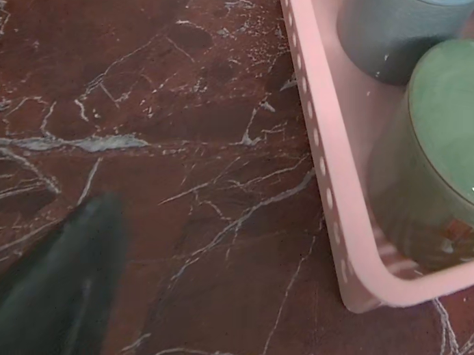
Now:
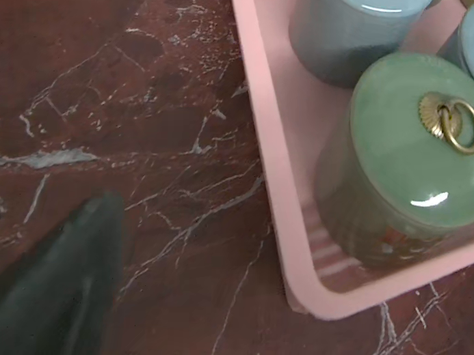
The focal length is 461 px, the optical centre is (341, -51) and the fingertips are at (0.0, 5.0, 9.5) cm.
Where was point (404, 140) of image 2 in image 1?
[468, 127]
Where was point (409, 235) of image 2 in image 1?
out of view
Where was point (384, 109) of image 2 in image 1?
[444, 96]
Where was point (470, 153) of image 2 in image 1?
out of view
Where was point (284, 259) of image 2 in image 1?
[345, 248]
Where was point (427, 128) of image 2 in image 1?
out of view
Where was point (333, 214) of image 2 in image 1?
[387, 211]
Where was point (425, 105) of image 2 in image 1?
out of view
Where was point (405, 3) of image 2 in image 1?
out of view
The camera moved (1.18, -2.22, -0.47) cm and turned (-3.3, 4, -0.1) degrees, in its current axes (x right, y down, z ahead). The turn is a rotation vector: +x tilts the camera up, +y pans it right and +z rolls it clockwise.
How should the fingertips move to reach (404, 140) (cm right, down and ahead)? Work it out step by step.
Same point in image 1: (468, 127)
Lens distortion: small
Without the rotation = (468, 127) rotated by (3.3, -4, 0.1) degrees = (432, 95)
Shift in y = 95 - 140 = -45 px
Pixels from centre = 95 - (-51) = 146 px
Depth = (focal length × move down - pixels from centre × move ahead) / shift = (461 × (-2.22) - 146 × (-0.47)) / (-45) = (-1023.42 - (-68.62)) / (-45) = -954.8 / (-45) = 21.2 cm
Right of the camera ≈ 2.9 cm
Down from the camera ≈ 8.2 cm
From the fingertips = (right, down, depth) - fingertips = (2.9, 8.2, 21.2) - (0.0, 5.0, 9.5) = (2.9, 3.2, 11.7) cm
Between the fingers? no
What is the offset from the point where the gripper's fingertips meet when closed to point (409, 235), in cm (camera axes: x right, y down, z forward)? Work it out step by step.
Same point in image 1: out of view, so can't triangulate
Depth ≈ 20.4 cm
Right of the camera ≈ 3.0 cm
Down from the camera ≈ 11.9 cm
From the fingertips = (right, down, depth) - fingertips = (3.0, 11.9, 20.4) - (0.0, 5.0, 9.5) = (3.0, 6.9, 10.9) cm
Between the fingers? no
